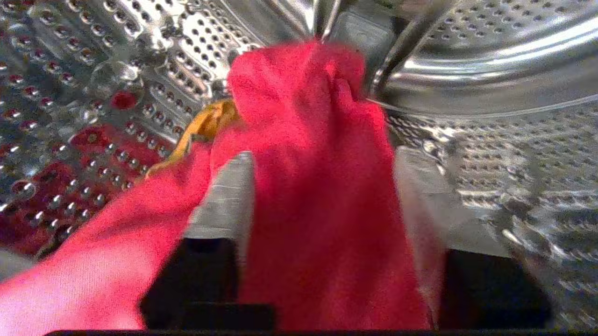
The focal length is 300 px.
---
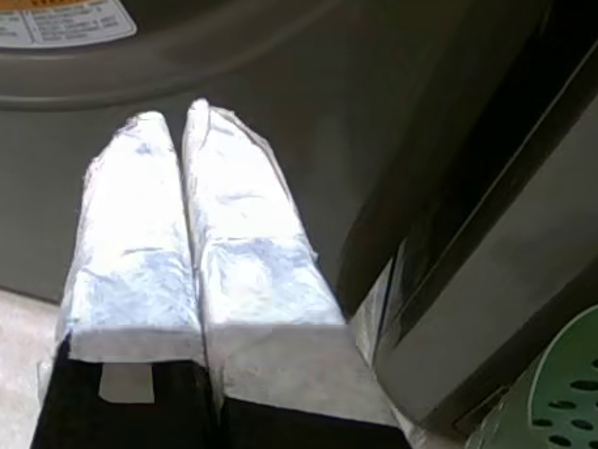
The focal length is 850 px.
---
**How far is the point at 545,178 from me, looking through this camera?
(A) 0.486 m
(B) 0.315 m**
A

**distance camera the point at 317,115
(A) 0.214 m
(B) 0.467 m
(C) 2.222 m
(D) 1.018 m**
B

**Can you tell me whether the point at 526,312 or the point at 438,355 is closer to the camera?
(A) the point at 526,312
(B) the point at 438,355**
A

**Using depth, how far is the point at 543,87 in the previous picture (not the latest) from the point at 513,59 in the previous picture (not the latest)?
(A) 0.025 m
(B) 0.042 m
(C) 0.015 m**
B

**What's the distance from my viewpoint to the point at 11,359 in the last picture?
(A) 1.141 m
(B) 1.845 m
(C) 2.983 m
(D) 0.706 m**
D

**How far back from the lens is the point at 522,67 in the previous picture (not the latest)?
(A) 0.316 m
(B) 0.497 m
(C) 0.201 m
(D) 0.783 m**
A

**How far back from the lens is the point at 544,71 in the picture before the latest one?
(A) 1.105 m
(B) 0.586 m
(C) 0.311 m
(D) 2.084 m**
C

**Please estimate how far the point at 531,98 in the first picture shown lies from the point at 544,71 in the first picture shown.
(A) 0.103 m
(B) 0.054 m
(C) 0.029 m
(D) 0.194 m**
C

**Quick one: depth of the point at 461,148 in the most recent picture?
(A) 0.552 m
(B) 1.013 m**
A

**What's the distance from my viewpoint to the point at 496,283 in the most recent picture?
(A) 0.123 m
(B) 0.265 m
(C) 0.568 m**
C

